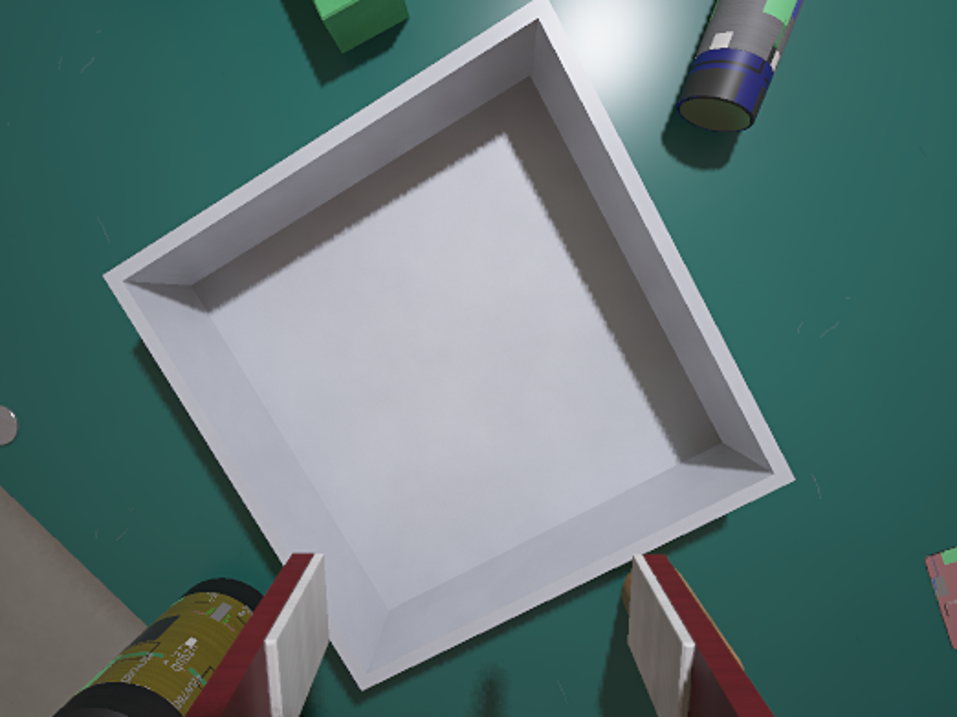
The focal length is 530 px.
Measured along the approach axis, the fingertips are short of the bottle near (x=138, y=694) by 6.5 centimeters.
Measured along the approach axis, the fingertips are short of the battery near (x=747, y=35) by 12.3 centimeters.
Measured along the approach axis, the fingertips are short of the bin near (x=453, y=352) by 15.0 centimeters.
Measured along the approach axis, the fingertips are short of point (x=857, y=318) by 14.6 centimeters.
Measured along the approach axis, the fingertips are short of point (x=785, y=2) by 12.4 centimeters.
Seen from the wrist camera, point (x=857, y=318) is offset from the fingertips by 18.2 centimeters right.
